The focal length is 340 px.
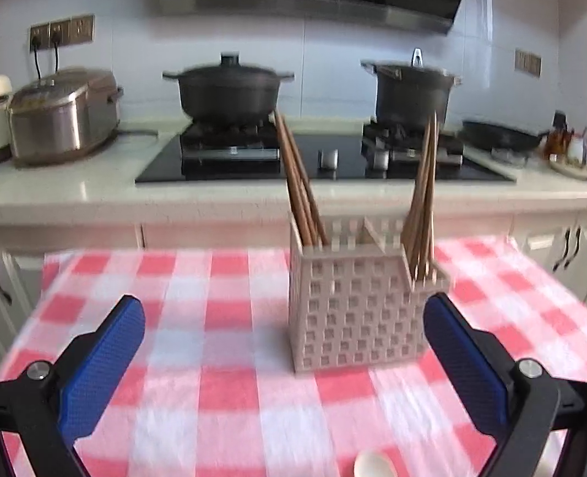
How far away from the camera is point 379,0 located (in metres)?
0.773

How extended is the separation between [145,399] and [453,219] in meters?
0.558

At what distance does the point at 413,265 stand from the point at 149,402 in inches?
11.35

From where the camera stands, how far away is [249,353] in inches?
13.62

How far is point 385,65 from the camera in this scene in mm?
699

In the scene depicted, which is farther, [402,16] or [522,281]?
[402,16]

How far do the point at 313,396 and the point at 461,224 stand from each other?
1.463 feet

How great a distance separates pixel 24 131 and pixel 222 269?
55.7 centimetres

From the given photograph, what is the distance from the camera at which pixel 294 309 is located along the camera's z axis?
30.7cm

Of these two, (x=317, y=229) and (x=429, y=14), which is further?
(x=429, y=14)

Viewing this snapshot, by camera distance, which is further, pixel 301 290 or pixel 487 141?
pixel 487 141

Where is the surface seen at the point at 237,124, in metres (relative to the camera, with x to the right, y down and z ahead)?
(-0.117, -0.236, 0.675)

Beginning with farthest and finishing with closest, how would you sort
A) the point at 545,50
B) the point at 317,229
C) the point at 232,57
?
the point at 545,50 → the point at 232,57 → the point at 317,229

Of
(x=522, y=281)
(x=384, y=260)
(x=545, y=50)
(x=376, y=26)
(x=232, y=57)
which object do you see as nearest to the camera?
(x=384, y=260)

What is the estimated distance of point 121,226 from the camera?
0.489 m

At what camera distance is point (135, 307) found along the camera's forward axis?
10.6 cm

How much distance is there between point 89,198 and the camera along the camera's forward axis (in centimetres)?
46.0

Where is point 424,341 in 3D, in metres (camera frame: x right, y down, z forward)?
(0.133, 0.107, 0.320)

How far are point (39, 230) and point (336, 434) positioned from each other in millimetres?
544

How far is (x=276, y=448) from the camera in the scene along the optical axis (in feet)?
0.804

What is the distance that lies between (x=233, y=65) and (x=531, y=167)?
2.854ft

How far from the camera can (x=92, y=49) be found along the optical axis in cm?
80.0

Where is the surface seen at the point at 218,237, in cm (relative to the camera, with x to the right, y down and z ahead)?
(-11.7, -0.1, 52.3)
